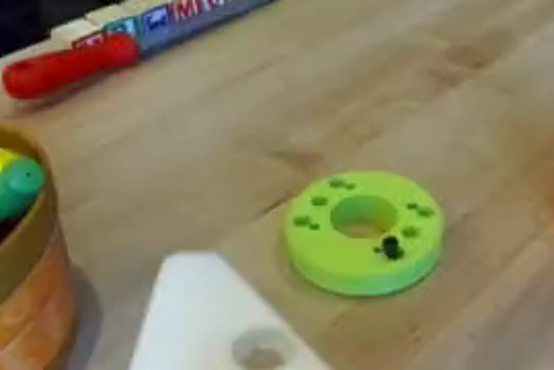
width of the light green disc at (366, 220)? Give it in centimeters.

approximately 8 cm

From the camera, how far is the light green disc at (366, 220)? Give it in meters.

approximately 0.43 m

